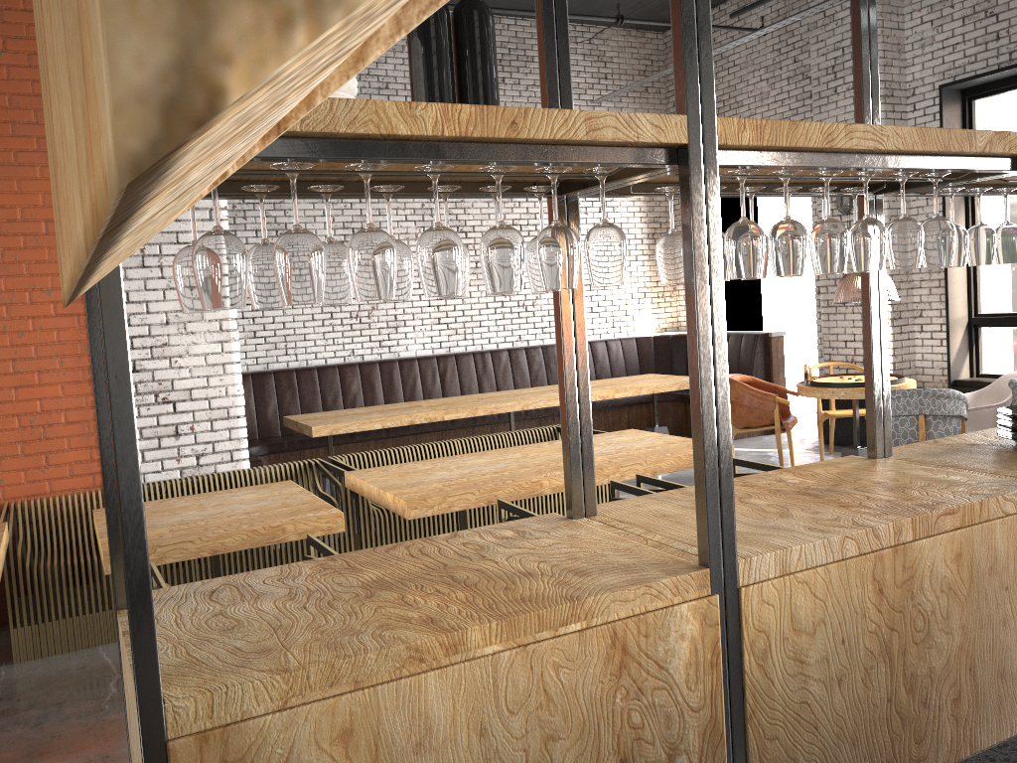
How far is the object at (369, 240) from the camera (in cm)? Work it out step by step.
Endpoints: (361, 162), (377, 301)
Real size: about 28.1 cm
Size in the image = sqrt((377 - 361)^2 + (301 - 162)^2) = 140 px
Focal length: about 880 px
Depth = focal length * real size / size in the image = 880 * 28.1 / 140 = 176.6 cm
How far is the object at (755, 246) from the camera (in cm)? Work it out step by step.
Endpoints: (753, 220), (752, 278)
Real size: about 17.2 cm
Size in the image = sqrt((753 - 752)^2 + (278 - 220)^2) = 58 px
Depth = focal length * real size / size in the image = 880 * 17.2 / 58 = 261.0 cm
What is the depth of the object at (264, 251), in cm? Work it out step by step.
Endpoints: (258, 184), (265, 309)
Real size: about 27.6 cm
Size in the image = sqrt((265 - 258)^2 + (309 - 184)^2) = 125 px
Depth = focal length * real size / size in the image = 880 * 27.6 / 125 = 194.3 cm
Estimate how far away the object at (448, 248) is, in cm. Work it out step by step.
Endpoints: (440, 186), (453, 298)
Real size: about 27.6 cm
Size in the image = sqrt((453 - 440)^2 + (298 - 186)^2) = 113 px
Depth = focal length * real size / size in the image = 880 * 27.6 / 113 = 214.9 cm
